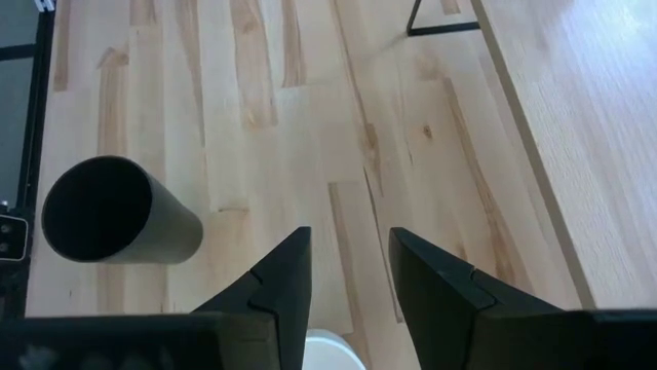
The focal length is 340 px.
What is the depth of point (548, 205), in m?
0.23
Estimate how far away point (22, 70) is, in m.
0.42
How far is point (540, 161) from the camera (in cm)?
22.9
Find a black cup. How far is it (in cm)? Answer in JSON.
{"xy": [115, 220], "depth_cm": 29.1}
